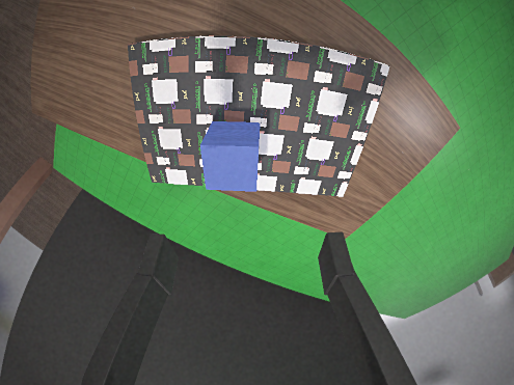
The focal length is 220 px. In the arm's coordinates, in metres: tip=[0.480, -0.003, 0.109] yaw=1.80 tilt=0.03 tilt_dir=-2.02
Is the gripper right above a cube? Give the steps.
Cube: pixel (231, 156)
Going straight down, the gripper lands at: (252, 159)
Error right in the image ≈ -0.017 m
Error up in the image ≈ 0.003 m
Image right, in the arm's axes = (cos(yaw), sin(yaw)) = (cos(1.80), sin(1.80)) = (-0.227, 0.974)
Image up, in the arm's axes = (-sin(yaw), cos(yaw)) = (-0.974, -0.227)
Move = error right × image right + error up × image up = -0.017 × (-0.227, 0.974) + 0.003 × (-0.974, -0.227) = (0.001, -0.017) m
Goal = tip + move = (0.480, -0.003) + (0.001, -0.017) = (0.481, -0.020) m
Length of the move = √(0.001² + (-0.017)²) = 0.017 m
Lined up (within 0.02 m)? 0.017 < 0.02, so yes
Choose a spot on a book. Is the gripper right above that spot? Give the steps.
Book: pixel (261, 86)
Going straight down, the gripper lands at: (252, 159)
Error right in the image ≈ 0.007 m
Error up in the image ≈ 0.047 m
Image right, in the arm's axes = (cos(yaw), sin(yaw)) = (cos(1.80), sin(1.80)) = (-0.227, 0.974)
Image up, in the arm's axes = (-sin(yaw), cos(yaw)) = (-0.974, -0.227)
Move = error right × image right + error up × image up = 0.007 × (-0.227, 0.974) + 0.047 × (-0.974, -0.227) = (-0.047, -0.004) m
Goal = tip + move = (0.480, -0.003) + (-0.047, -0.004) = (0.433, -0.007) m
Length of the move = √((-0.047)² + (-0.004)²) = 0.047 m
Lined up (within 0.02 m)? 0.047 ≥ 0.02, so no
